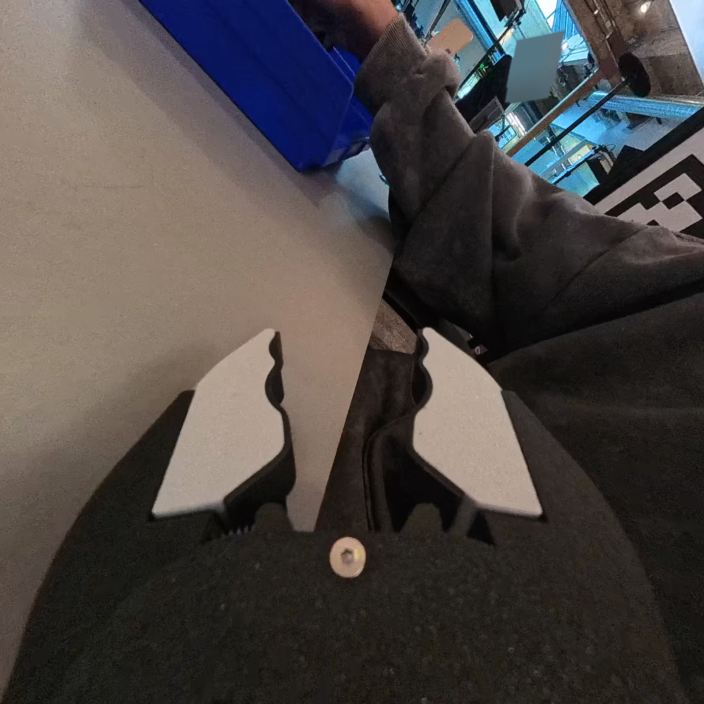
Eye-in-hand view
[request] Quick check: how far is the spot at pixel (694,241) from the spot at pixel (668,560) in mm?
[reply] 325
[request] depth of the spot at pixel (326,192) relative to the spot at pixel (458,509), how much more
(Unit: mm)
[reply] 304
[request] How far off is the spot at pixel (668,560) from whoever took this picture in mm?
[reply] 171
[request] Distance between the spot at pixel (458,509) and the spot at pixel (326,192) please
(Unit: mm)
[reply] 387
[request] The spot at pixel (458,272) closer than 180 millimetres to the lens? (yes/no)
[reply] no
